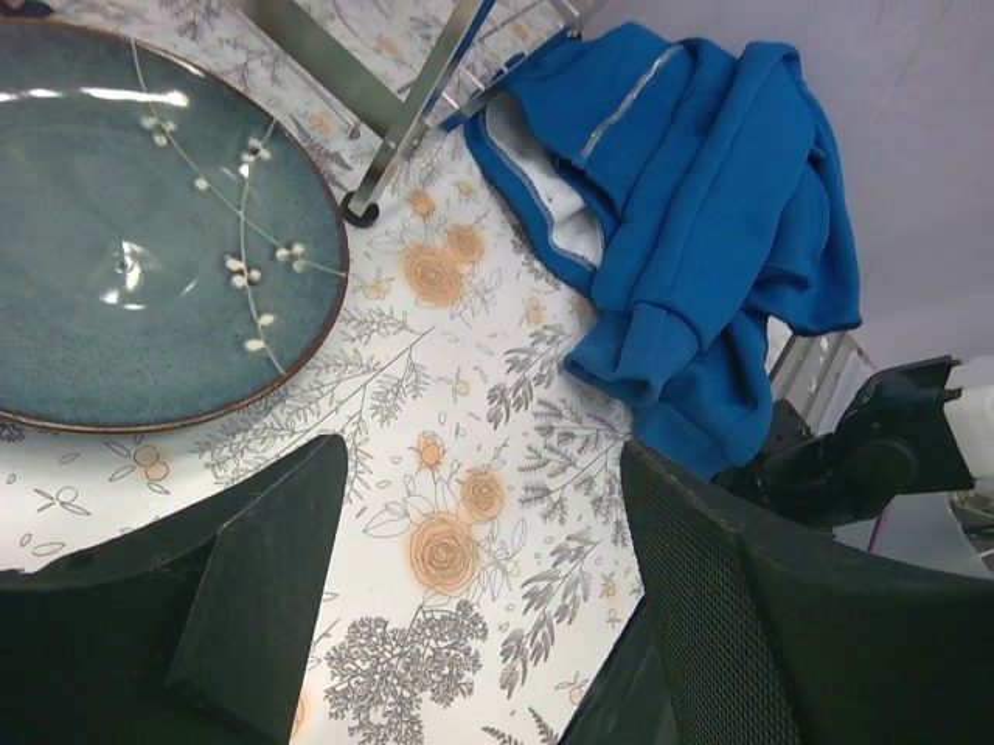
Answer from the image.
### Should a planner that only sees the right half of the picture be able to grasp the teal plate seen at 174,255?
no

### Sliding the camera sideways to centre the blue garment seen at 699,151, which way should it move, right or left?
right

